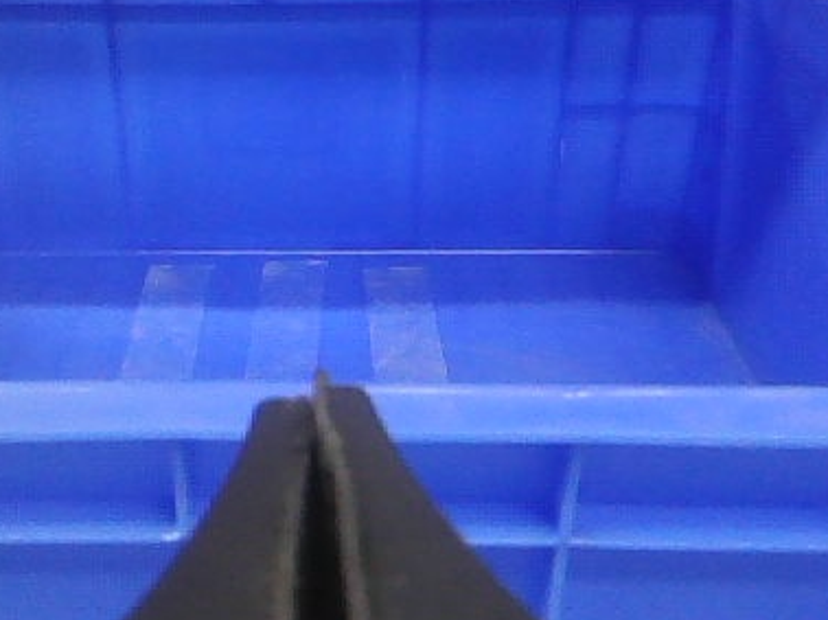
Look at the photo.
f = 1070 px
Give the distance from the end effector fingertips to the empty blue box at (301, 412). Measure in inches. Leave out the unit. 0.5
